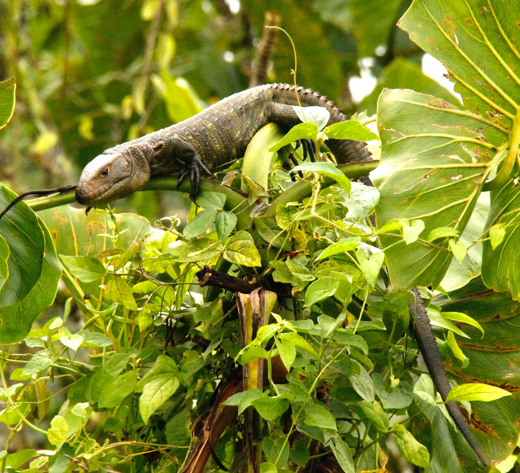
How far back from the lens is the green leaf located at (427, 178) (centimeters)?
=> 110 centimeters.
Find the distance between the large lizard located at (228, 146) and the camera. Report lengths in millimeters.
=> 1437 millimeters.
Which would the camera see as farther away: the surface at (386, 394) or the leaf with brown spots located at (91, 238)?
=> The leaf with brown spots located at (91, 238).
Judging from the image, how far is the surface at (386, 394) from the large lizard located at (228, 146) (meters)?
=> 0.56 meters.
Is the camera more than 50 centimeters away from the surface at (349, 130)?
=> Yep.
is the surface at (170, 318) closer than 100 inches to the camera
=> Yep.
